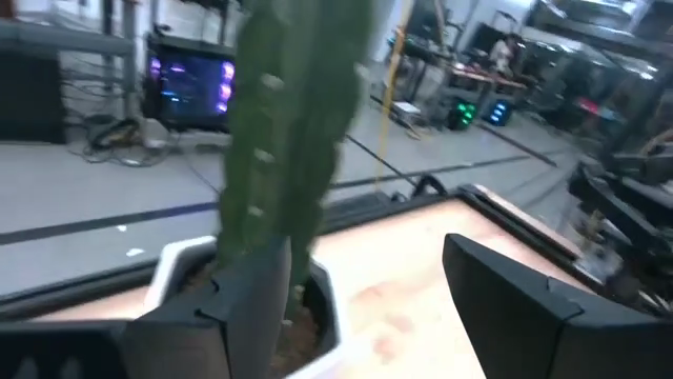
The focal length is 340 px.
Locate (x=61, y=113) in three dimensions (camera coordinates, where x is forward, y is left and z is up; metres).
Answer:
(1.929, 1.592, 0.455)

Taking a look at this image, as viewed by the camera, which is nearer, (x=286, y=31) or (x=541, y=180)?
(x=286, y=31)

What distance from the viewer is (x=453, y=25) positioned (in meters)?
4.46

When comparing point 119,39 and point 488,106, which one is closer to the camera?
point 119,39

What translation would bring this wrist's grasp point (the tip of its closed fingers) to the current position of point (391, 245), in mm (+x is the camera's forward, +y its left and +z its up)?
(471, -79, -71)

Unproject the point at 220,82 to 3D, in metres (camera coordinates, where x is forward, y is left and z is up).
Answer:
(2.271, 0.797, 0.735)

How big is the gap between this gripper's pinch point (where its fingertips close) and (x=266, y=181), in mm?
67

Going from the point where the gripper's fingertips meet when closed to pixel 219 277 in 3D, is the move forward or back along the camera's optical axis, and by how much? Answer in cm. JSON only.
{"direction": "back", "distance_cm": 3.5}

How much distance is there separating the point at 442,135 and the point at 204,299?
4.78 meters

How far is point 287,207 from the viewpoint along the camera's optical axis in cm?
16.2

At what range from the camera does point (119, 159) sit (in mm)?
2020

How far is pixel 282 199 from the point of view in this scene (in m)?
0.16

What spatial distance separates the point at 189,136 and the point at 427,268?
212.7 centimetres

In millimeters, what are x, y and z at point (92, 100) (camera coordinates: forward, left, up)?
(2307, 1694, 630)

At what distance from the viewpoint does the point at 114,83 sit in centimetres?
231.1

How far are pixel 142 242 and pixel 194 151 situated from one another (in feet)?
3.15

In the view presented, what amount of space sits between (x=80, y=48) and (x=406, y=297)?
2.43 m

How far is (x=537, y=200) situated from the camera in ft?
11.32

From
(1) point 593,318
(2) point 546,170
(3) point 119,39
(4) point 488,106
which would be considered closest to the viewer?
(1) point 593,318

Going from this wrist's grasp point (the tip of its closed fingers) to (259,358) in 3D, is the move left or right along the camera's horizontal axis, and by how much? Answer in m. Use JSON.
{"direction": "left", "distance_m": 0.028}

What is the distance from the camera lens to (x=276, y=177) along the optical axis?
153mm

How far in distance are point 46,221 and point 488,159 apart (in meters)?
4.18

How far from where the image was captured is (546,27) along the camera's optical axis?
4742 mm

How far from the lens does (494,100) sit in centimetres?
502.9

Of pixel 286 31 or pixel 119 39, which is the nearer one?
pixel 286 31

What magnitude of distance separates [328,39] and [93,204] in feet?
6.39

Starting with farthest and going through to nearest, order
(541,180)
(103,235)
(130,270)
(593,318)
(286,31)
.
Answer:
(541,180) → (103,235) → (130,270) → (286,31) → (593,318)
